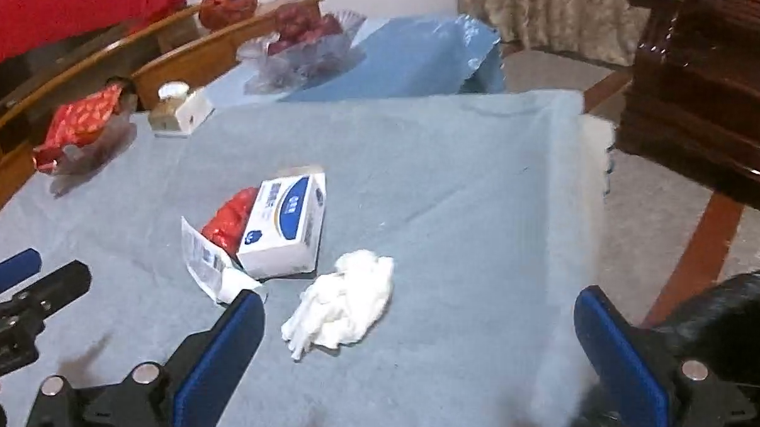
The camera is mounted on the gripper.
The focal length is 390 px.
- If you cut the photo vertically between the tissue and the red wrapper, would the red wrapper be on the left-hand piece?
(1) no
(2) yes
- (2)
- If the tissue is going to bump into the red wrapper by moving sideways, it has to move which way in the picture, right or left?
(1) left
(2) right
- (1)
